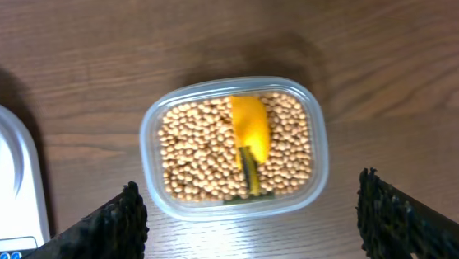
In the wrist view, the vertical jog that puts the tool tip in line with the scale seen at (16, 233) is 7.1 inches down.
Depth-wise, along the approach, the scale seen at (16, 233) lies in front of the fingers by 5.5 inches.
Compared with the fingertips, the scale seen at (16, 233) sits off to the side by 10.1 inches to the left.
